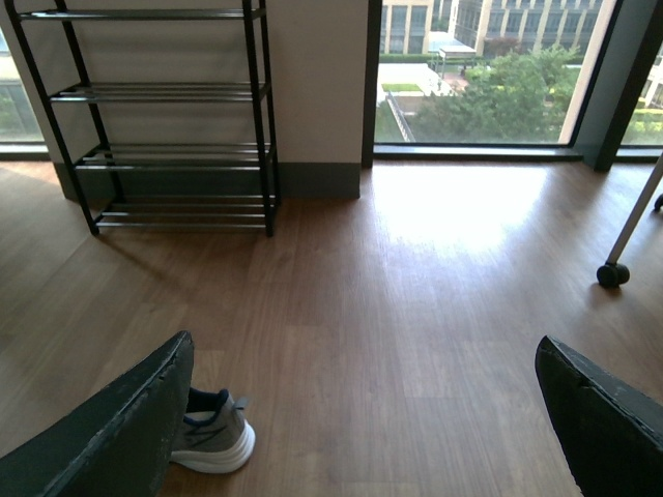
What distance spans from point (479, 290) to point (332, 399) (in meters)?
0.45

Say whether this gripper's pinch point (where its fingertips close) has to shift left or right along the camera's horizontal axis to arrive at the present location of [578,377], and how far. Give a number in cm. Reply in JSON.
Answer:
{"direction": "right", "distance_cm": 4.2}

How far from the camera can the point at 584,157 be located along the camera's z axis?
5.073 feet

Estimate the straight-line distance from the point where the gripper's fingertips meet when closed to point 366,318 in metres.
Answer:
0.77

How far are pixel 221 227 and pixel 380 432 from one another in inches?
29.46

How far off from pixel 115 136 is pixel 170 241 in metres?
0.38

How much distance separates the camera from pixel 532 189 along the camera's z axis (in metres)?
1.41

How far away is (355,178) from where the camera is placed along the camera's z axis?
49.61 inches

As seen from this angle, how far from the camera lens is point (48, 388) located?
2.305ft

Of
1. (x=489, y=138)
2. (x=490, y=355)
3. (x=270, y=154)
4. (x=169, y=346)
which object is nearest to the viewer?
(x=169, y=346)

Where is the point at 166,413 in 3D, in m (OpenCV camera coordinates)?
(-0.034, 0.033, 0.084)

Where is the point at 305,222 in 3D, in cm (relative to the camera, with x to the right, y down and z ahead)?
(-7.8, -9.2, 120.5)

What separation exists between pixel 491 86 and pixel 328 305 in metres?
1.09

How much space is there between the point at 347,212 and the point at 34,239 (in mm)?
872

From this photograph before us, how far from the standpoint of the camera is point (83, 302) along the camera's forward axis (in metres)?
0.89

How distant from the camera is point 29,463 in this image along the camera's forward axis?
0.196ft

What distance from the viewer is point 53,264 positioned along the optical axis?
101.0cm

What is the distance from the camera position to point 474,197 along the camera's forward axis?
53.40 inches

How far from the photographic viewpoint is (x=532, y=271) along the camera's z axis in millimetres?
1003

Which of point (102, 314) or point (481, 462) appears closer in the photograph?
point (481, 462)

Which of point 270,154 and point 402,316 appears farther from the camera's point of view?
point 270,154

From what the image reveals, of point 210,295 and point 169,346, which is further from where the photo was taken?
point 210,295

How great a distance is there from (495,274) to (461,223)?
0.26m

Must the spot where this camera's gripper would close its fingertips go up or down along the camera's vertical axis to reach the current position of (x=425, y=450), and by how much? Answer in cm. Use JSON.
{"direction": "down", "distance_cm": 27.3}

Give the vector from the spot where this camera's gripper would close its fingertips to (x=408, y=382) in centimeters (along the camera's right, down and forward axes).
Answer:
(12.6, 20.3, 61.8)

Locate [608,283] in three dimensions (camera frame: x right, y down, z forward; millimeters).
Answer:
(644, 69, 951)

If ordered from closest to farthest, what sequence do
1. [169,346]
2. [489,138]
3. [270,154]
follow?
[169,346], [270,154], [489,138]
